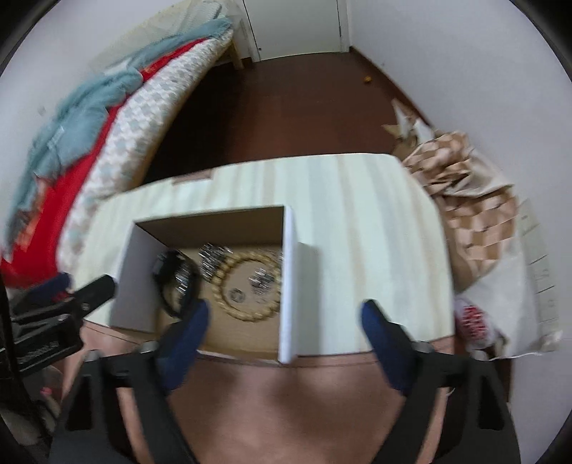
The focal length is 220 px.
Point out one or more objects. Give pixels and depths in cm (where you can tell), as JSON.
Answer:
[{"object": "open cardboard box", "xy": [142, 285], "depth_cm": 20.8}, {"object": "silver metal band", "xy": [211, 260]}, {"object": "striped table", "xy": [375, 232], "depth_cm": 22.0}, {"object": "tan bead bracelet", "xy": [228, 264]}, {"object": "black watch", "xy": [167, 271], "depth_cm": 22.3}]

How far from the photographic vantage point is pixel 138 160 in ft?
1.467

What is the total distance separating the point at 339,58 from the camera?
136.7 cm

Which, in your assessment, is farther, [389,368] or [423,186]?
[423,186]

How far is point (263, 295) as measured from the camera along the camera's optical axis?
214 mm

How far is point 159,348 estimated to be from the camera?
7.0 centimetres

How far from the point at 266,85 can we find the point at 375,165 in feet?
4.686

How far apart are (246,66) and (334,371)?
7.316 feet

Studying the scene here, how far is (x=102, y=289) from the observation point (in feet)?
0.369

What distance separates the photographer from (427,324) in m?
0.172

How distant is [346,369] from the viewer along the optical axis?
0.172 m

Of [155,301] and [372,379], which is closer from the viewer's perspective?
[372,379]

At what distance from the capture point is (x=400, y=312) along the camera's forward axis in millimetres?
184

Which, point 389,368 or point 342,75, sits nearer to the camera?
point 389,368

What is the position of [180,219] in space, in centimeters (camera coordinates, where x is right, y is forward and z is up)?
(-10.0, 19.5, 2.2)

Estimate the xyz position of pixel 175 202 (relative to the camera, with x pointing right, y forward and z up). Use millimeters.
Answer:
(-158, 288, 58)

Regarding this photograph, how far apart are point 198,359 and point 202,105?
1615mm

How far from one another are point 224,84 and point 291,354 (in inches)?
75.28
